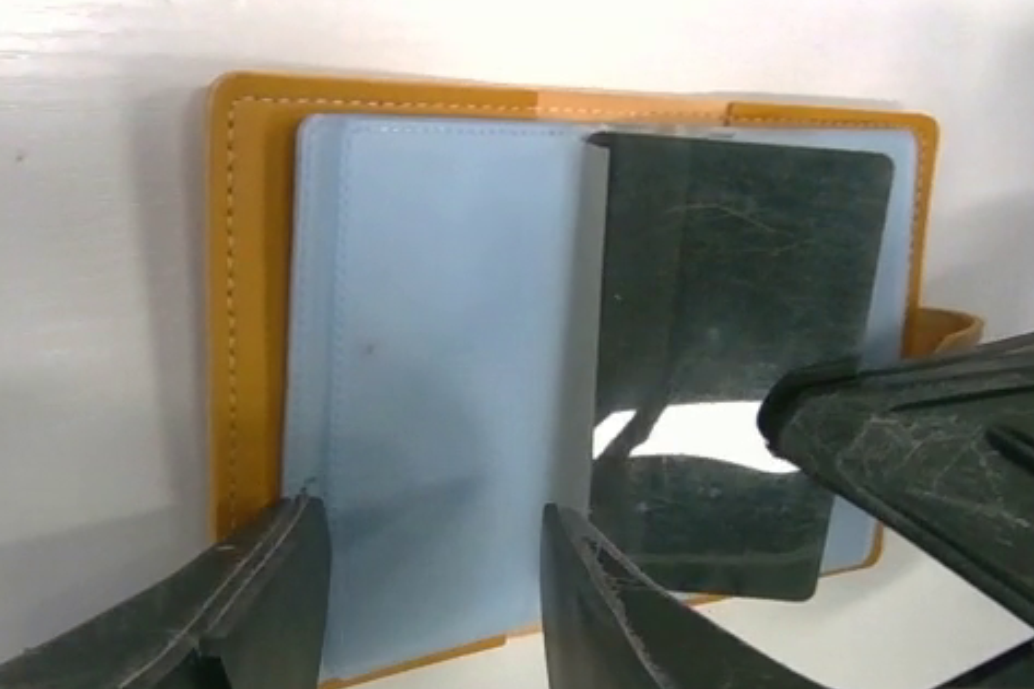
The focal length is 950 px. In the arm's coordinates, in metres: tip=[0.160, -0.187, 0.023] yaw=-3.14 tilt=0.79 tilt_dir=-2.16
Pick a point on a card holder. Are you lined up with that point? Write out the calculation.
Card holder: pixel (438, 403)
Where the gripper would land if it went straight down: (389, 491)
Offset right in the picture ≈ 0.009 m
Offset up in the picture ≈ 0.015 m
Picture right, in the arm's axes = (cos(yaw), sin(yaw)) = (cos(-3.14), sin(-3.14)) = (-1.000, -0.002)
Picture up, in the arm's axes = (-sin(yaw), cos(yaw)) = (0.002, -1.000)
Move = offset right × picture right + offset up × picture up = 0.009 × (-1.000, -0.002) + 0.015 × (0.002, -1.000) = (-0.009, -0.015) m
Target = tip + move = (0.160, -0.187) + (-0.009, -0.015) = (0.151, -0.202) m
Distance to move = √((-0.009)² + (-0.015)²) = 0.017 m
Lined up (within 0.02 m)? 0.017 < 0.02, so yes
